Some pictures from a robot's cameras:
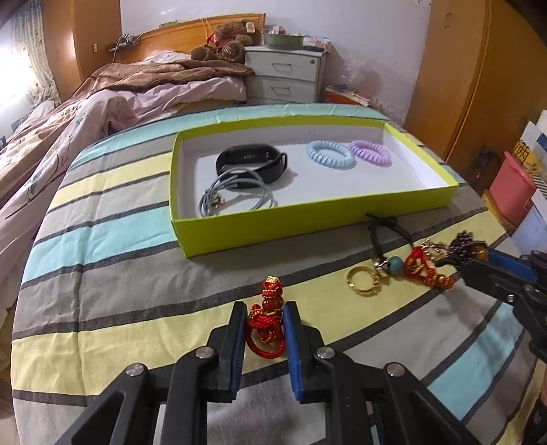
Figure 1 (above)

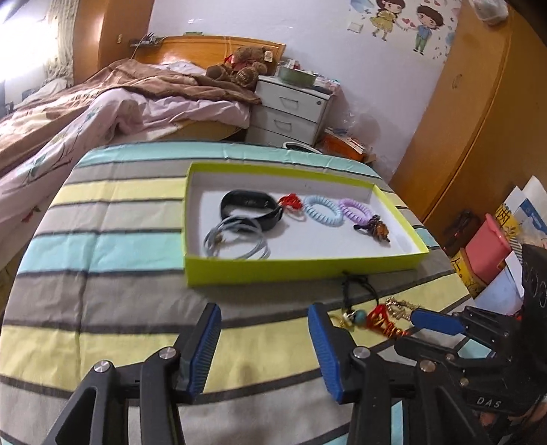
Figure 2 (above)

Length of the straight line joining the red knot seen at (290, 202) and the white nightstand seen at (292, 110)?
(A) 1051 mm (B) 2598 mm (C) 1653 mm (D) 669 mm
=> A
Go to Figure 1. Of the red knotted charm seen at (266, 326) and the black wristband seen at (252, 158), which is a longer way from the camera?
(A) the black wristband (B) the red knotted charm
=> A
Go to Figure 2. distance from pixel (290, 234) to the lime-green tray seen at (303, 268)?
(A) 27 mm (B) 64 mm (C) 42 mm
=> B
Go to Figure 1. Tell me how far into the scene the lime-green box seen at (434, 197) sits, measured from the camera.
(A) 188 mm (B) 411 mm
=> A
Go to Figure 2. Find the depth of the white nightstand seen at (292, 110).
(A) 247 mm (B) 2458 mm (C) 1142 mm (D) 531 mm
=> C
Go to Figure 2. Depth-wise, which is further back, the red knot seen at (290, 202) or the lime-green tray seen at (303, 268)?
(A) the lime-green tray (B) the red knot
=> B
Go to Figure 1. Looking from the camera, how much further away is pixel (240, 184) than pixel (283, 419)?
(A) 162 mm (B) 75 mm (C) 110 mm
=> C
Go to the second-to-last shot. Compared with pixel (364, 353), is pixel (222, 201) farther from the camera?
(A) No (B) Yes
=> B
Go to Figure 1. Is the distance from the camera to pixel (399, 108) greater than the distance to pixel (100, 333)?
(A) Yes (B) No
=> A
